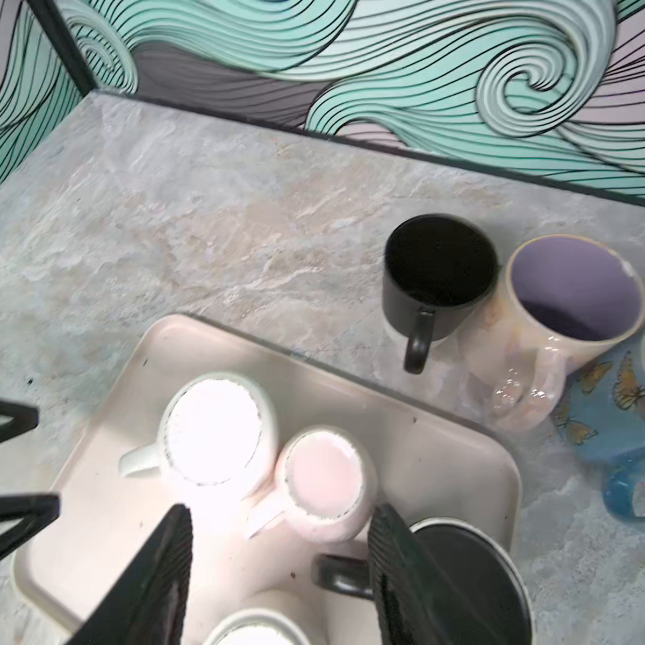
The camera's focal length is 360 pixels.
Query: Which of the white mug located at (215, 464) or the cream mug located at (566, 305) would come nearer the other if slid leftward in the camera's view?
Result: the cream mug
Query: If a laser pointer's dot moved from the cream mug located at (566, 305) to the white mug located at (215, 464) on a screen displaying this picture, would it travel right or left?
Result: left
